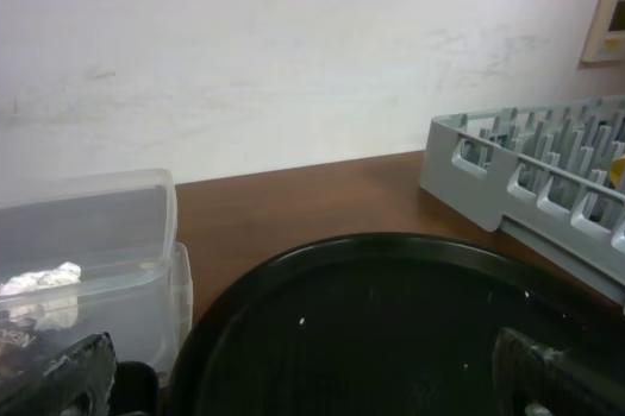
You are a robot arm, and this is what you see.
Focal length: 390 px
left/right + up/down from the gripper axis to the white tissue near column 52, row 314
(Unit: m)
Left 0.150 m, down 0.081 m
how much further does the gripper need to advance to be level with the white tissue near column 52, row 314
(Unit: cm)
10.7 cm
